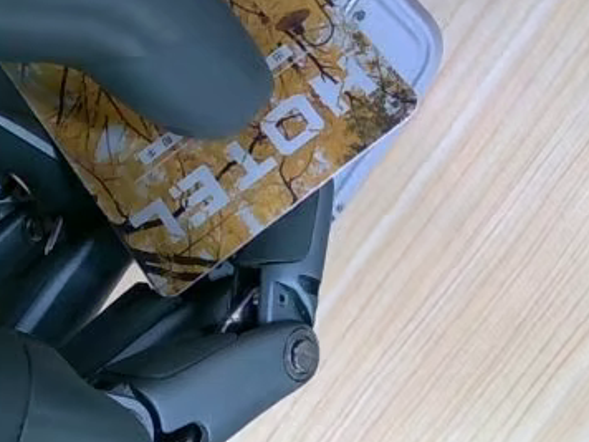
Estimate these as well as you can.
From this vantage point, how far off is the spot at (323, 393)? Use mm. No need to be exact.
268 mm.

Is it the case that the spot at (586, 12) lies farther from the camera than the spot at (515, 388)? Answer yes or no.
No.

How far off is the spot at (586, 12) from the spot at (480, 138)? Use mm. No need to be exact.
57 mm.

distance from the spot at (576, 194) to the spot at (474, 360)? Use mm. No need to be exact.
75 mm.

